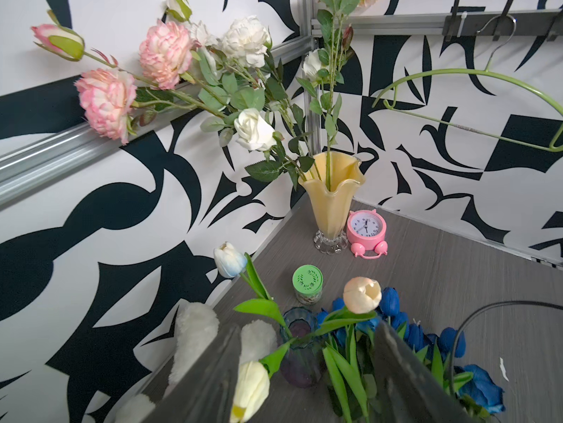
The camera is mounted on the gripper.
Question: Please report the left/right offset of the blue tulip at x=388, y=304 from the gripper.
A: right 6 in
B: left 6 in
Answer: A

Question: Tell me which way, left or right, the TCP should go for the cream tulip at x=362, y=295.
A: right
B: left
Answer: A

Question: What's the along-axis gap between the gripper tips and the purple vase at x=304, y=366?
A: 4 in
B: 6 in
C: 11 in
Answer: B

Question: Should the end effector go left or right so it's aligned with the leaf at x=336, y=379?
A: right
B: left
Answer: A

Question: If the end effector should aim straight at the purple vase at x=304, y=366, what in-plane move is needed?
A: right 0 in, then up 12 in
B: right 0 in, then down 12 in
Answer: B

Question: By how much should the gripper move forward to bring its tips level with the blue tulip at x=388, y=304?
A: 9 in
B: 19 in
C: 4 in
D: 2 in
Answer: A

